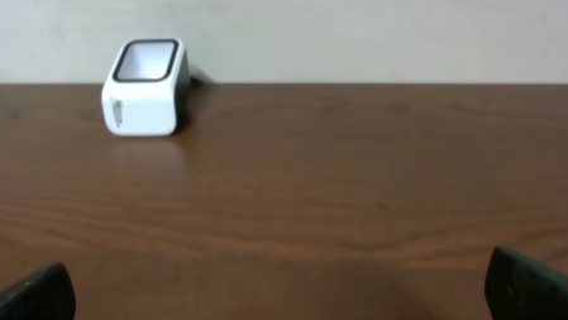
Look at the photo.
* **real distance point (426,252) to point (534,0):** 0.390 m
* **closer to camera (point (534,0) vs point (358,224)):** point (358,224)
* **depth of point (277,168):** 0.428 m
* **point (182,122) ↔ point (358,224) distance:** 0.271 m
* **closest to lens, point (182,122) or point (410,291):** point (410,291)
